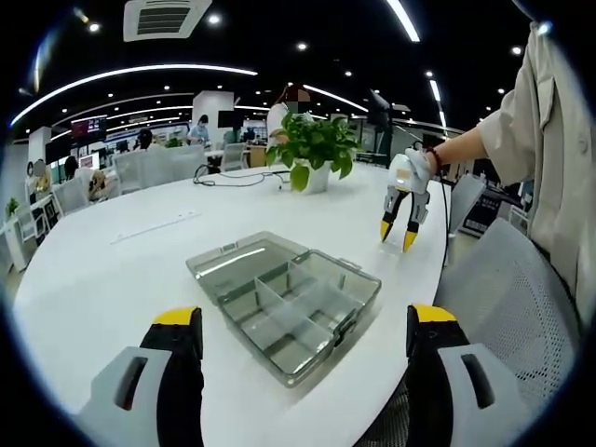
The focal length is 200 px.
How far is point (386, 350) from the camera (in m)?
0.175
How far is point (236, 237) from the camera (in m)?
0.401
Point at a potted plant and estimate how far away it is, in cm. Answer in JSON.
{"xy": [321, 146], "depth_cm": 65.1}
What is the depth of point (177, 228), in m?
0.419
